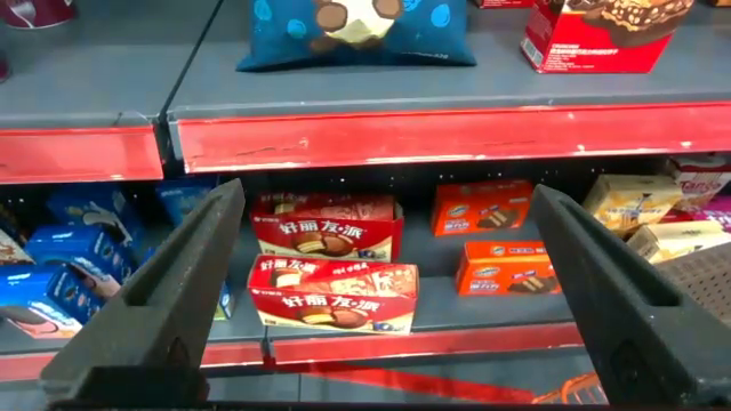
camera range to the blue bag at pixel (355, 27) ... 283mm
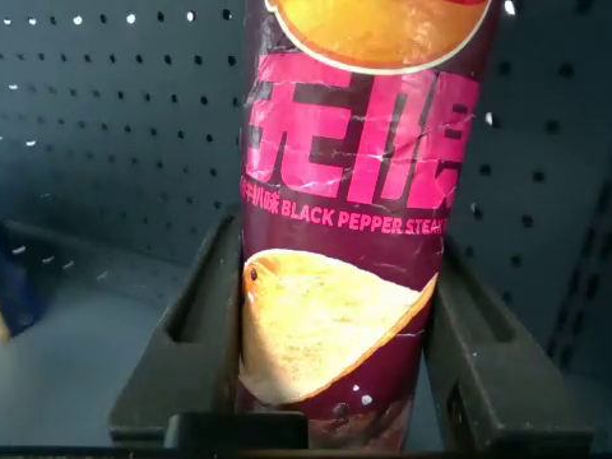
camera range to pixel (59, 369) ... 332mm
